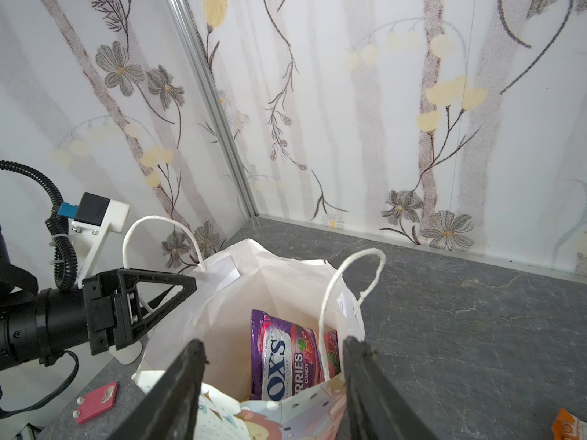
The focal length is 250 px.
> If the image were flipped left-to-right, on which side of the orange chip packet at pixel column 566, row 419 would the multicoloured packet at pixel column 287, row 370 be, right or left?
A. left
B. right
B
> To pass between the orange chip packet at pixel column 566, row 419 and the multicoloured packet at pixel column 287, row 370 without going around either, which side of the multicoloured packet at pixel column 287, row 370 should the fingers skim past, right or left?
A. right
B. left
A
